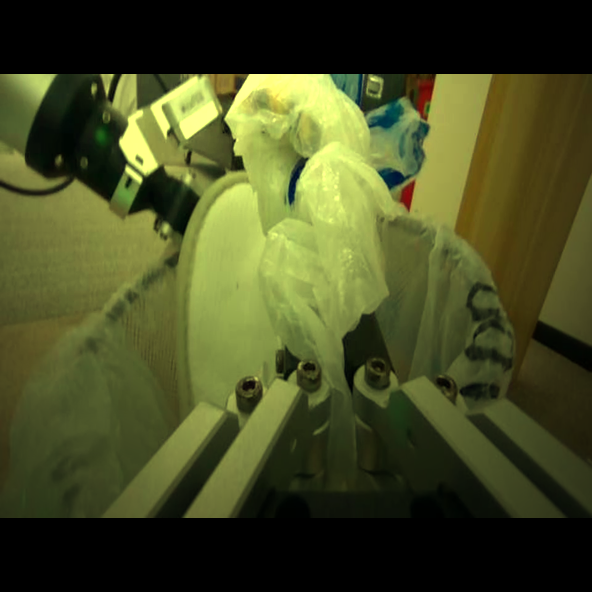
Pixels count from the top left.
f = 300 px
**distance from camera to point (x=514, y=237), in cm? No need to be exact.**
47 centimeters

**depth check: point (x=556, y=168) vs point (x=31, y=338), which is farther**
Point (x=31, y=338)

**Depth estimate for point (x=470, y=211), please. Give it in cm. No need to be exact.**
41 centimeters

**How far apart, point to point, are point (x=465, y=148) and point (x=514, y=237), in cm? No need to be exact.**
67 centimeters

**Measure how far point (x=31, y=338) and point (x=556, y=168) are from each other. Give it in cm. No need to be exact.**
107 centimeters

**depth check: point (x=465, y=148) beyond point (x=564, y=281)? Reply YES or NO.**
YES

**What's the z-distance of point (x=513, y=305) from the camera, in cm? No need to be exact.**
55 centimeters

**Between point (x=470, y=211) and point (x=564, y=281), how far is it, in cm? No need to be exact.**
69 centimeters

